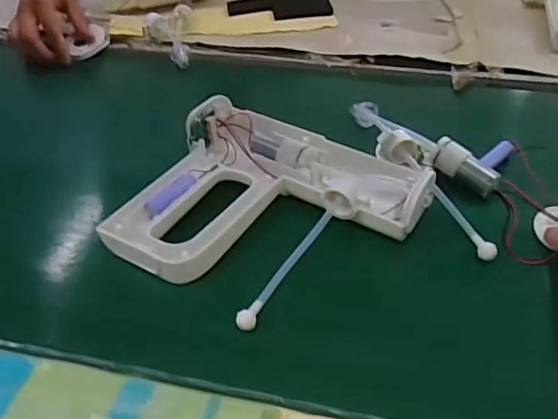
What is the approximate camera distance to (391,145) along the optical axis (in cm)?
46.3

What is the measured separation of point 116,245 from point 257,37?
36.7 cm

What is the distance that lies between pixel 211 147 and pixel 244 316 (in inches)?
7.37

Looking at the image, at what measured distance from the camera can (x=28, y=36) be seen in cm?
60.9

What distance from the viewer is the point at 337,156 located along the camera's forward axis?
0.458 metres

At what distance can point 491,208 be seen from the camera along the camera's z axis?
0.441m

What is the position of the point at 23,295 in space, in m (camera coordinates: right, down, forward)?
(-0.399, 0.135, 0.824)

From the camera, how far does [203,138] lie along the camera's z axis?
480 mm

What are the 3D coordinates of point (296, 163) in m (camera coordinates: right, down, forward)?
(0.015, -0.039, 0.443)

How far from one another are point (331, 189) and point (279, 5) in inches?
15.86

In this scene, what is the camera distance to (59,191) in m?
0.877

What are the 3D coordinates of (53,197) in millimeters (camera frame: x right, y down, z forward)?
(-372, -19, 870)

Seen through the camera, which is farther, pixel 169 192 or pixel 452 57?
pixel 452 57

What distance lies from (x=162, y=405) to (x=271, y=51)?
448 millimetres

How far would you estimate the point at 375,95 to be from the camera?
0.596 m

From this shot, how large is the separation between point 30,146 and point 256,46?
0.409 metres

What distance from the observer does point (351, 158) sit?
0.457 meters

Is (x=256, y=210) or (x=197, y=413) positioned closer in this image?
(x=197, y=413)

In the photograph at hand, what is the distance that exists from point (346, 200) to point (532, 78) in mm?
295

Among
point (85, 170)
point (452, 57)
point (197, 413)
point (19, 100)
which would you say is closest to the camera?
point (197, 413)

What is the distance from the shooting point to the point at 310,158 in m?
0.447

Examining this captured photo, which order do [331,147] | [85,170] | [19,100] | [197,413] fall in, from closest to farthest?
[197,413], [331,147], [19,100], [85,170]

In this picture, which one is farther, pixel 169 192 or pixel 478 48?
pixel 478 48
